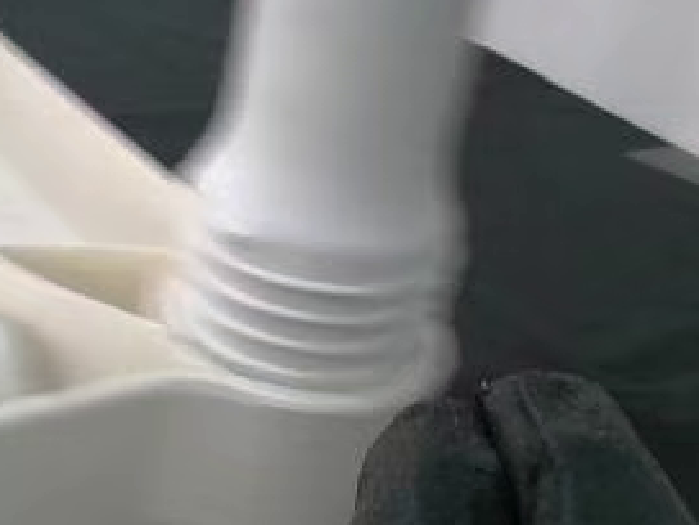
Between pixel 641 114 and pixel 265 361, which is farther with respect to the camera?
pixel 641 114

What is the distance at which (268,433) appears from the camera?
22.3cm

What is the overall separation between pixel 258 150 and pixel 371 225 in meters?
0.027

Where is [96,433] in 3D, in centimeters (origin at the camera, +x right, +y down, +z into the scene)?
(-5.1, 3.5, 21.3)

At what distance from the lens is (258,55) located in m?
0.209

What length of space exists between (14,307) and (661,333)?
21.9 cm

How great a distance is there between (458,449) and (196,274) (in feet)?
0.480

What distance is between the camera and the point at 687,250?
0.426 metres

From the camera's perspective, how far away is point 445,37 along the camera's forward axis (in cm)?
20.2

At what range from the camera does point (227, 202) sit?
21.3 centimetres

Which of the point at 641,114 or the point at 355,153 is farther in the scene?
the point at 641,114

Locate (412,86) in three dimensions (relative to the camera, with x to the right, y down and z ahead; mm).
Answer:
(12, -34, 203)

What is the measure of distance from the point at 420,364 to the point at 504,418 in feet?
0.487

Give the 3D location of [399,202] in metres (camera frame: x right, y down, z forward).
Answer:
(0.010, -0.012, 0.212)

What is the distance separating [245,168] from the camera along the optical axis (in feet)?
0.693

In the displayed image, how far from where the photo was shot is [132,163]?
30.4 cm

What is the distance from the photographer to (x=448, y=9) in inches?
7.82

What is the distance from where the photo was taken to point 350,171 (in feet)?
0.678

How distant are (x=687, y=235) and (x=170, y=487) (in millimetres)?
287

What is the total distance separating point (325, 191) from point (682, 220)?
0.942ft
